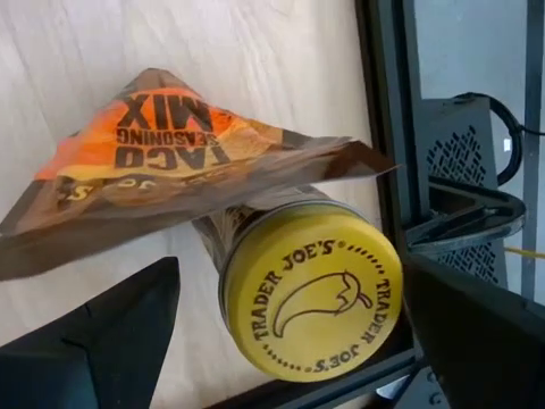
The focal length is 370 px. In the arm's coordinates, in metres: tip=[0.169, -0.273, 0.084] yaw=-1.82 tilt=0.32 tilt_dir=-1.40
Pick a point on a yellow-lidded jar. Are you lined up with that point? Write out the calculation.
Yellow-lidded jar: pixel (312, 289)
Where the gripper would land: (285, 268)
Error right in the image ≈ -0.001 m
Error up in the image ≈ 0.003 m
Image right, in the arm's axes = (cos(yaw), sin(yaw)) = (cos(-1.82), sin(-1.82)) = (-0.247, -0.969)
Image up, in the arm's axes = (-sin(yaw), cos(yaw)) = (0.969, -0.247)
Move = error right · image right + error up · image up = -0.001 · (-0.247, -0.969) + 0.003 · (0.969, -0.247) = (0.003, 0.000) m
New position = tip + move = (0.169, -0.273) + (0.003, 0.000) = (0.172, -0.273) m
Distance to move = √(0.003² + 0.000²) = 0.003 m
Lined up (within 0.02 m)? 0.003 < 0.02, so yes
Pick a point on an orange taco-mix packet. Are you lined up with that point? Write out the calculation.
Orange taco-mix packet: pixel (168, 159)
Where the gripper would land: (285, 268)
Error right in the image ≈ -0.031 m
Error up in the image ≈ 0.033 m
Image right, in the arm's axes = (cos(yaw), sin(yaw)) = (cos(-1.82), sin(-1.82)) = (-0.247, -0.969)
Image up, in the arm's axes = (-sin(yaw), cos(yaw)) = (0.969, -0.247)
Move = error right · image right + error up · image up = -0.031 · (-0.247, -0.969) + 0.033 · (0.969, -0.247) = (0.040, 0.022) m
New position = tip + move = (0.169, -0.273) + (0.040, 0.022) = (0.209, -0.251) m
Distance to move = √(0.040² + 0.022²) = 0.046 m
Lined up (within 0.02 m)? 0.046 ≥ 0.02, so no
